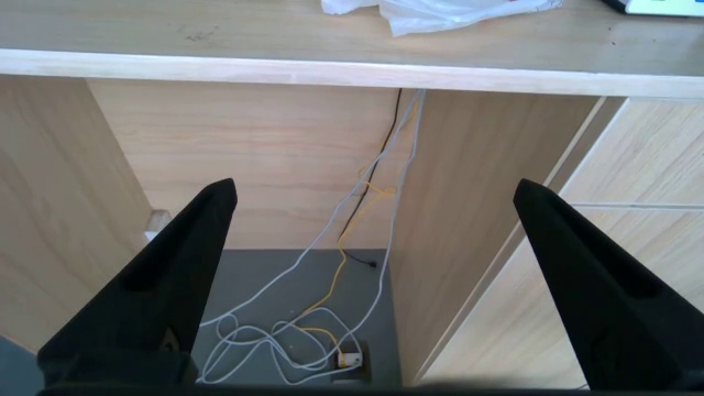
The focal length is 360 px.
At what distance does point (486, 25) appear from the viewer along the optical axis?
290 millimetres

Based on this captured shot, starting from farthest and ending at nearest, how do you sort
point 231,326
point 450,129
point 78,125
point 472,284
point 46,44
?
1. point 231,326
2. point 78,125
3. point 450,129
4. point 472,284
5. point 46,44

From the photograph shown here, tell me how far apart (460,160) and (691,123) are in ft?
0.998

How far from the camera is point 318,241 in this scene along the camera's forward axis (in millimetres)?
1224

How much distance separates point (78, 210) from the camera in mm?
772

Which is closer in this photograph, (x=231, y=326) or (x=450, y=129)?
(x=450, y=129)

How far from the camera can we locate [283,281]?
1170mm

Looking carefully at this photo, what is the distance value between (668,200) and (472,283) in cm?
27.1

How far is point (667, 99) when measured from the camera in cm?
31.5

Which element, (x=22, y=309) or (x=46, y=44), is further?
(x=22, y=309)

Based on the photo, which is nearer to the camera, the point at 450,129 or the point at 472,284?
the point at 472,284

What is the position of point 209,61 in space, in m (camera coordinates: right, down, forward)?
(-0.100, -0.107, 0.266)

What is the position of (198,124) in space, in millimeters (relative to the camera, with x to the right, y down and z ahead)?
(-358, -198, 878)

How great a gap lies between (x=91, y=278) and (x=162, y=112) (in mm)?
414

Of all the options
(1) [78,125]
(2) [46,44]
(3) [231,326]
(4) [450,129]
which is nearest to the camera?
(2) [46,44]

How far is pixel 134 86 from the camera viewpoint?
31.45 inches

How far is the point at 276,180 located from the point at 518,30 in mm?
809

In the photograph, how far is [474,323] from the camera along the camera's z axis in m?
0.601

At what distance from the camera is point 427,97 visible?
0.781 metres

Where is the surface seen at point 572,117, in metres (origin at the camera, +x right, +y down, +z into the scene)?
(0.218, -0.086, 0.343)

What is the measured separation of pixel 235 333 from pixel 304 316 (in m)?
0.205

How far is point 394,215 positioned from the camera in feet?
3.658

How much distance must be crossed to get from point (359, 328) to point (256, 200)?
49.3cm
